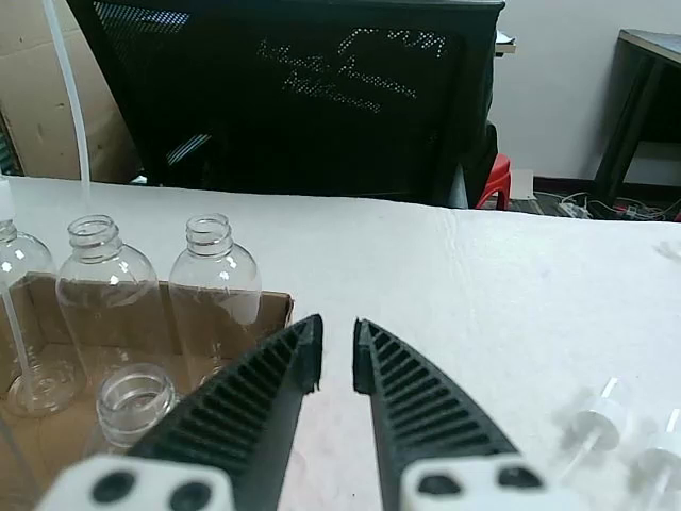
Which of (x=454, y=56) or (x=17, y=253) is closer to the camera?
(x=17, y=253)

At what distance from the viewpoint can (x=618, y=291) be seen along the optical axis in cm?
38.4

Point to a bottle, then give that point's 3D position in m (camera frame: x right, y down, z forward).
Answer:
[212, 283], at (-0.061, 0.012, 0.211)

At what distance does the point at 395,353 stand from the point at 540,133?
2.511m

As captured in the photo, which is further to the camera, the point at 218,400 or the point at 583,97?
the point at 583,97

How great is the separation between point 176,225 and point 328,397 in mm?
233

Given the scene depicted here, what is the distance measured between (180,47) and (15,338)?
426mm

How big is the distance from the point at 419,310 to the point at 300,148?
1.211ft

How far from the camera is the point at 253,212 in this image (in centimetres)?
45.4

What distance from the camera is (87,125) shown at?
136.4cm

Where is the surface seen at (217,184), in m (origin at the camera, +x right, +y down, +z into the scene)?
(-0.201, -0.107, 0.718)

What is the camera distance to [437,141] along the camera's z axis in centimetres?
61.1

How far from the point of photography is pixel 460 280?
38.3 centimetres

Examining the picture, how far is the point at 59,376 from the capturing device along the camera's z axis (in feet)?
0.851

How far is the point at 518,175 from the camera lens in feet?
8.147

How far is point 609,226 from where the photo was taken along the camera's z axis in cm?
47.3

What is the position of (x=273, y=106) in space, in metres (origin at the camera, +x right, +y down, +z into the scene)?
(-0.097, -0.186, 0.600)

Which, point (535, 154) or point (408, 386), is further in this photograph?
point (535, 154)
